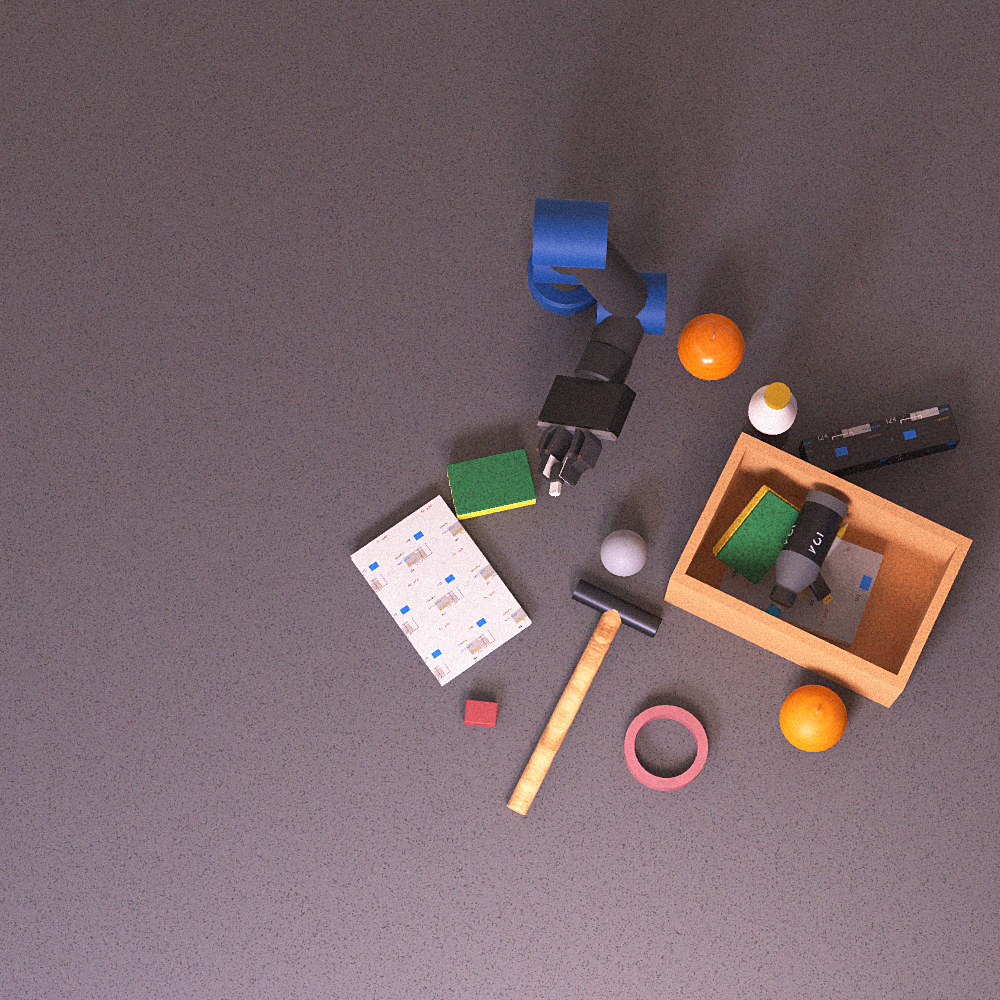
What is the depth value of the sponge at [757, 535]?
Approx. 3.22m.
Distance of the box at [882, 442] from camera < 1m? True or false?
False.
i need the depth for point [717, 167]
Approx. 3.42m.
Is the bottle at [807, 545] out past 2m from the camera? True or false?
True.
For this image, determine the depth of the block at [481, 713].
Approx. 3.23m.
Point [800, 731] is how far from the camera?
Approx. 3.18m.
Using depth, how far is the block at [481, 713] from the sponge at [757, 535]?
Approx. 0.39m.
